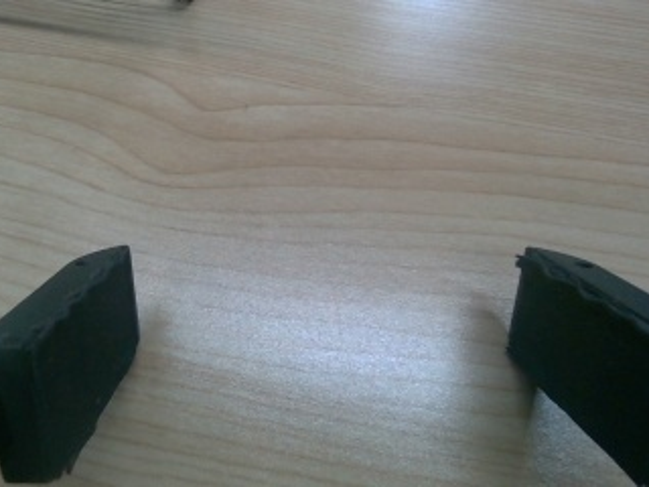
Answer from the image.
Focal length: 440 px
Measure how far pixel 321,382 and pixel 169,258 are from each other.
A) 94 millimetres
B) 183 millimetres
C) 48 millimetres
C
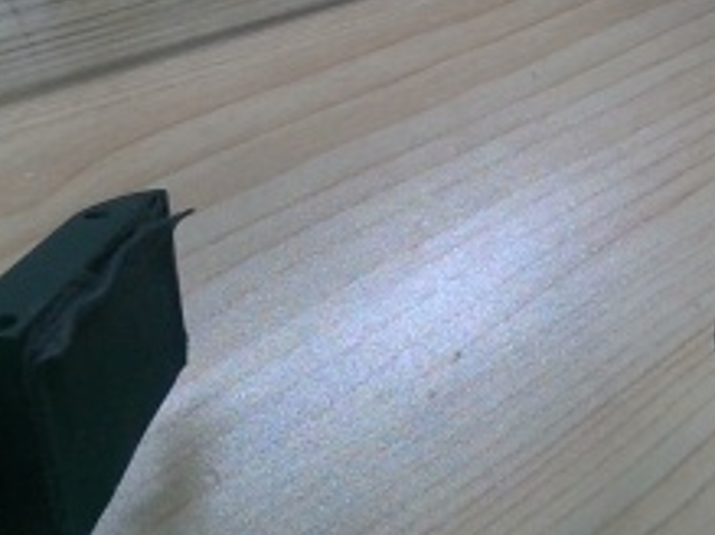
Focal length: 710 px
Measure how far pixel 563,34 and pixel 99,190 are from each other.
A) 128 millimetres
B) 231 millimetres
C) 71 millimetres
A
